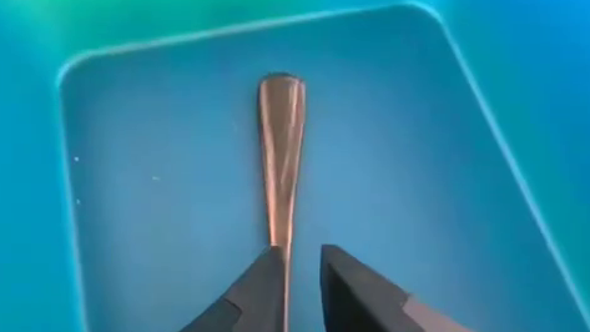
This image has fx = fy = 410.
1. Before grasping the blue bin near <185, 201>, does the gripper need to go left? Return a boolean.
True
2. Tell me the distance from the camera to the blue bin near <185, 201>. Round it. Tell me briefly.
Its depth is about 15 centimetres.
